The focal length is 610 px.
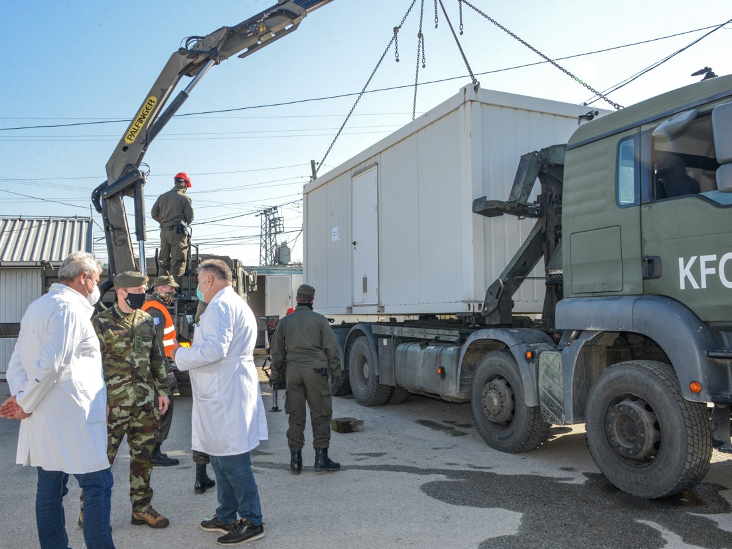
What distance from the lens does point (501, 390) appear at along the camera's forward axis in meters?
6.12

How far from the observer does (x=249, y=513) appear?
3.84 m

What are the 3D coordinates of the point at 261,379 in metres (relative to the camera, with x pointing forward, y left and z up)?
(13.55, 2.29, -2.31)

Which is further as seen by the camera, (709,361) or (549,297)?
(549,297)

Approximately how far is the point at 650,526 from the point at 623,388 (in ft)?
3.26

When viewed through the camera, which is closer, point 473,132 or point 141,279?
point 141,279

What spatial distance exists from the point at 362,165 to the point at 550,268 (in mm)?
4185

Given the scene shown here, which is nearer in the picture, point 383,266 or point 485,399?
point 485,399

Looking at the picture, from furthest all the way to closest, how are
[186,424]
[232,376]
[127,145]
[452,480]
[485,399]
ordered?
1. [127,145]
2. [186,424]
3. [485,399]
4. [452,480]
5. [232,376]

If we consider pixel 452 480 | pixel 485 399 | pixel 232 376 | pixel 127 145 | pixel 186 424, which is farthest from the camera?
pixel 127 145

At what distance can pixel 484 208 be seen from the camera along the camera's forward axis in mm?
6391

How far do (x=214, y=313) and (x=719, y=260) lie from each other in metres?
3.37

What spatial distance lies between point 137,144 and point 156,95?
0.88 meters

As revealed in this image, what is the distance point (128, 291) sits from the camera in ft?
14.0

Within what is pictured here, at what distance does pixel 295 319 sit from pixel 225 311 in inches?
76.0

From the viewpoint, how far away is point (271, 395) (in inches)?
412

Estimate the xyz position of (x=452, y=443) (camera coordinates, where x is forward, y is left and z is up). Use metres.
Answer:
(6.79, -0.96, -1.87)

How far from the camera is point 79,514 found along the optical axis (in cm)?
434

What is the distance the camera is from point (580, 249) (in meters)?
5.29

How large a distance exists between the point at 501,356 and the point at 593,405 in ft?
4.66

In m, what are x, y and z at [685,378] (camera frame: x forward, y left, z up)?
(4.12, -2.16, -0.70)

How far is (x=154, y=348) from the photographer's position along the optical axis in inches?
176

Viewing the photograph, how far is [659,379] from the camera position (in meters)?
4.34
